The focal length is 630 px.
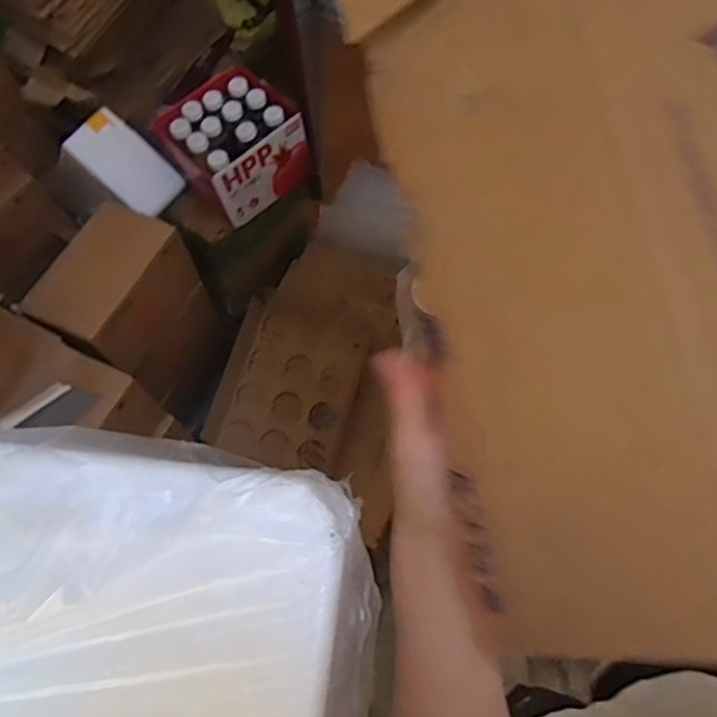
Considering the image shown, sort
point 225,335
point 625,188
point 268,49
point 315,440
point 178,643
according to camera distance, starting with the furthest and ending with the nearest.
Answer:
point 268,49, point 225,335, point 315,440, point 625,188, point 178,643

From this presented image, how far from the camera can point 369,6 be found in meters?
0.41

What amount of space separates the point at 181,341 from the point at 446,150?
3.968 feet

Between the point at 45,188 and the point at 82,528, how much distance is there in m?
1.26

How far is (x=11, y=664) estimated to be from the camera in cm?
24.3

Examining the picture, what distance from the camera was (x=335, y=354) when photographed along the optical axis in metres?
1.43

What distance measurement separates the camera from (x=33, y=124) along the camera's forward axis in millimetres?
1379

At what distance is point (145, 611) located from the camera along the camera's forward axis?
25.2 cm

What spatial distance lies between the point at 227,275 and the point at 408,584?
1.25 meters

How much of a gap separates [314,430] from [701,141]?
118.6 cm

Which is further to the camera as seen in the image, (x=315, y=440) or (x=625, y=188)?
(x=315, y=440)

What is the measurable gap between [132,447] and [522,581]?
21.3cm

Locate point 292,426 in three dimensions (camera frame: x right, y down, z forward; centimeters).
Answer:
(-14.8, 15.2, 140.6)

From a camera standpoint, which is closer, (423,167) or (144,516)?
(144,516)

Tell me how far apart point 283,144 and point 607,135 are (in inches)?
41.26

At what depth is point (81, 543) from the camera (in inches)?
10.00

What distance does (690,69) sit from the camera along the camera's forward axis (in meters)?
0.28

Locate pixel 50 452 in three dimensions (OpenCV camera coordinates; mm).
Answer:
(-135, 41, 273)

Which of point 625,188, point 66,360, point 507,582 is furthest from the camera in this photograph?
point 66,360

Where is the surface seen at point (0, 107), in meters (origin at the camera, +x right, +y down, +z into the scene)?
(-0.727, -0.510, 1.272)

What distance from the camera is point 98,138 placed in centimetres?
124.4

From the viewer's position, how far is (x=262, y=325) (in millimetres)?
1455

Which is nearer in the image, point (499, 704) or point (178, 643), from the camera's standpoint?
point (178, 643)
